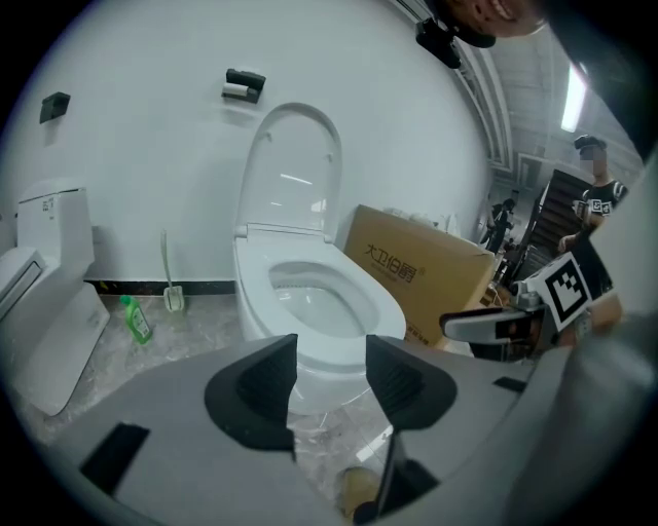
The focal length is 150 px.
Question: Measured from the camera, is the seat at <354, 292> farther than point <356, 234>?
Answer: no

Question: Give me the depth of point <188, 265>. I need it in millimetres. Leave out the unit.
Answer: 632

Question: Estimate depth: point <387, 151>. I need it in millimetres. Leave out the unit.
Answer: 908

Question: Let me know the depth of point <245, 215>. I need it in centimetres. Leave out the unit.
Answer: 46.9

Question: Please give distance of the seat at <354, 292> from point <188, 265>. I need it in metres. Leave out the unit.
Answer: 0.827

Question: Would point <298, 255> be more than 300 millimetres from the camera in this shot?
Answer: yes

